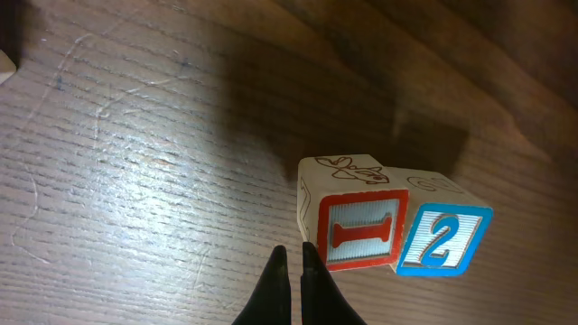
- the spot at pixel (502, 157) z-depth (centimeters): 13
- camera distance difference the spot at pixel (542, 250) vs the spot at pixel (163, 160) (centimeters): 5
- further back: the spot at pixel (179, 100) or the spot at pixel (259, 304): spot at pixel (179, 100)
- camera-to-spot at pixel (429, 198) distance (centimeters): 10
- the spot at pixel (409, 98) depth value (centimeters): 11
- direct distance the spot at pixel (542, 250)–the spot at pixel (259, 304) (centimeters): 18
